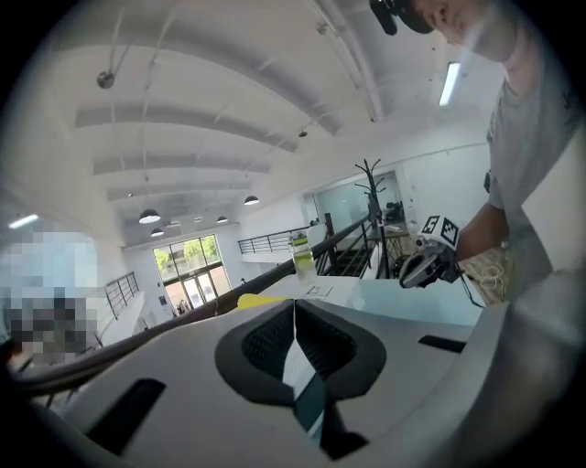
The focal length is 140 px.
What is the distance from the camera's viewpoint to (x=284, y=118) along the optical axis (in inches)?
109.98

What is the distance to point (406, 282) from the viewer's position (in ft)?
0.801

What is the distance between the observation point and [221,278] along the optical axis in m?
7.218

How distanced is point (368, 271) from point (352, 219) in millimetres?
3596

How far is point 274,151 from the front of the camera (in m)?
4.126

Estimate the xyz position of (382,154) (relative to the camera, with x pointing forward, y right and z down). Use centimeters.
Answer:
(310.9, 239.7, -214.4)

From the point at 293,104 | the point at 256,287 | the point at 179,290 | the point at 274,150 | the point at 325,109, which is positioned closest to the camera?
the point at 256,287

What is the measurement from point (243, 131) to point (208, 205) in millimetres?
4231

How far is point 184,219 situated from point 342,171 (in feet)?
21.463

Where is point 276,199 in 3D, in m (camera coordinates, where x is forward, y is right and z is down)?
(5.481, -0.743, -1.359)

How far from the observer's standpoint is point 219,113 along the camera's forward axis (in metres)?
2.093

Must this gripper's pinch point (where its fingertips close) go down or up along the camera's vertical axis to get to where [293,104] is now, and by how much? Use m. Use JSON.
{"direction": "up", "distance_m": 2.539}

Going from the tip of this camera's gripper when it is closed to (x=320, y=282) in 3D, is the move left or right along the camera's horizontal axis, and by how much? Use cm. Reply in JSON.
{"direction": "right", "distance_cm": 7.9}

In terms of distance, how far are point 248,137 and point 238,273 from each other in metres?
7.033

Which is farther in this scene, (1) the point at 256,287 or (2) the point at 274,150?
(2) the point at 274,150

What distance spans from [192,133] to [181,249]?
19.370ft

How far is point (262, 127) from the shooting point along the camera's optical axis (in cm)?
296.6

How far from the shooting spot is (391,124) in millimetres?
2681

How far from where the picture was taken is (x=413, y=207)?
3.624m

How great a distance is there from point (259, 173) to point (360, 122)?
3.902 m

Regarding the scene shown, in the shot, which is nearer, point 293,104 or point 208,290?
point 293,104

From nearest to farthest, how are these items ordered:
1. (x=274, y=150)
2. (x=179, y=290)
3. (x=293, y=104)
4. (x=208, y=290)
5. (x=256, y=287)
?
1. (x=256, y=287)
2. (x=293, y=104)
3. (x=274, y=150)
4. (x=179, y=290)
5. (x=208, y=290)

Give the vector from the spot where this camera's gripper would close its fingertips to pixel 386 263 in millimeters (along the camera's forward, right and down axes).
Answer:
(1312, 1070, 305)

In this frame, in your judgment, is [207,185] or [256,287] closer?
[256,287]

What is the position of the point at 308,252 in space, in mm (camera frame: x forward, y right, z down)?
(441, 44, 63)

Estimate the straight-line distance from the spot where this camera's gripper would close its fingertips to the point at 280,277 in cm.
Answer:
56.2

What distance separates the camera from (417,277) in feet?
0.765
